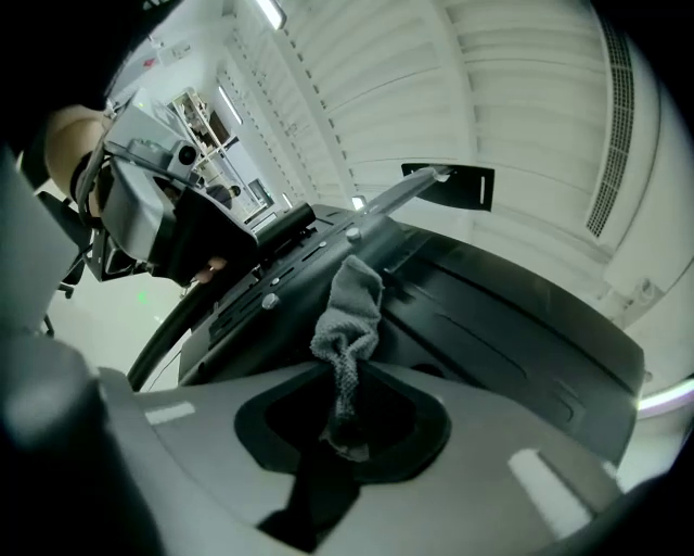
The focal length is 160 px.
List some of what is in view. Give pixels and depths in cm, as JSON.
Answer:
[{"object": "grey cloth", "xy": [352, 308], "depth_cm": 11.4}, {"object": "TV", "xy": [489, 316], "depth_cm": 17.2}]

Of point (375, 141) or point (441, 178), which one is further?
point (375, 141)

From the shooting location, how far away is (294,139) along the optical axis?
99.00 inches

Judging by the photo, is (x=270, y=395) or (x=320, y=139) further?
(x=320, y=139)

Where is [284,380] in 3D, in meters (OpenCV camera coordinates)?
(-0.030, 0.048, 0.067)

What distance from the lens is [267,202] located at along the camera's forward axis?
4.32 meters

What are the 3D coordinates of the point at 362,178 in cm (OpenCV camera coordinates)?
(20.6, -141.7, 210.6)

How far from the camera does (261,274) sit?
0.887 ft

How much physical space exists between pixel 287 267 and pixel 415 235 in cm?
28.5

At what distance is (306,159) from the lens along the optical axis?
277.4 centimetres

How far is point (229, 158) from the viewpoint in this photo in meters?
3.26

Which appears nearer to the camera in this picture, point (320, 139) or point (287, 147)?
point (320, 139)

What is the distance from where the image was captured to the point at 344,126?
1.59 m

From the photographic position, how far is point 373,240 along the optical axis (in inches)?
5.69

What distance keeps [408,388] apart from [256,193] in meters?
5.41

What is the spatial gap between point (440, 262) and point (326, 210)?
518 millimetres

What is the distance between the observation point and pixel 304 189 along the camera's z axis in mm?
3441

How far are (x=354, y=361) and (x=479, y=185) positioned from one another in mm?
441
